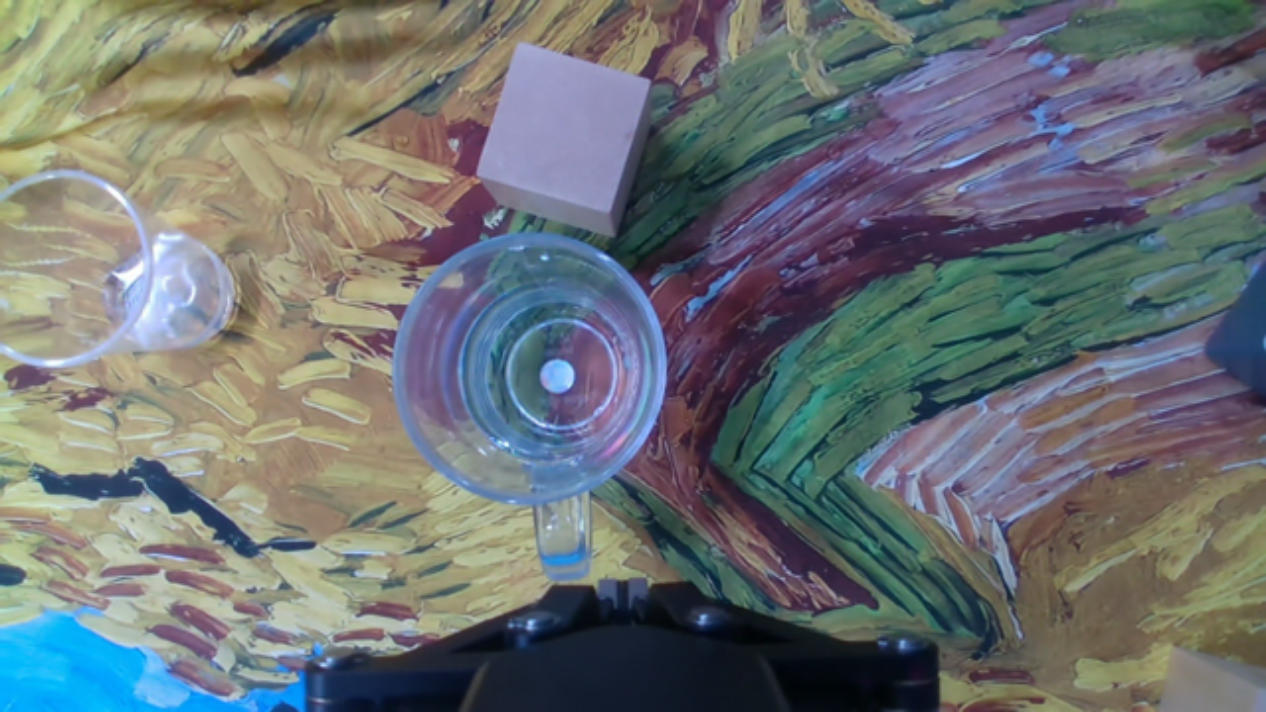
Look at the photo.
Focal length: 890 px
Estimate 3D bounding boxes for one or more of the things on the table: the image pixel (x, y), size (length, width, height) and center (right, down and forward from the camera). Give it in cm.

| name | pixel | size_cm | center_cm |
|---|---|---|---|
| clear drinking glass | [531, 368] | [11.0, 9.0, 12.4] | [-3.7, 1.6, 36.2] |

